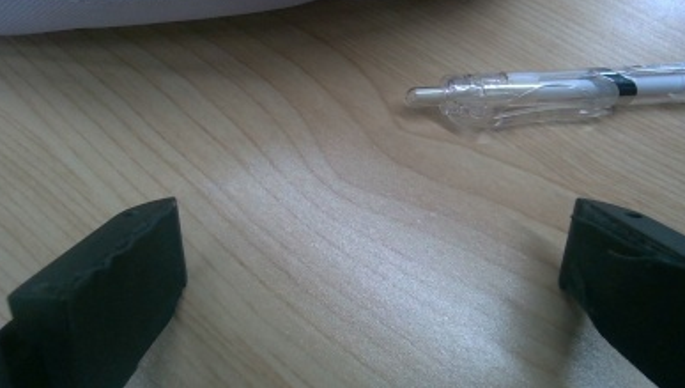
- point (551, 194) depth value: 107 millimetres
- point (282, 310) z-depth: 93 millimetres
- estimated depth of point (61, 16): 96 millimetres
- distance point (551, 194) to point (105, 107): 135 millimetres
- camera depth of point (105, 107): 118 millimetres
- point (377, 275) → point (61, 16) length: 104 millimetres
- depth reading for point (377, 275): 97 millimetres
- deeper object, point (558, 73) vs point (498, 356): point (558, 73)
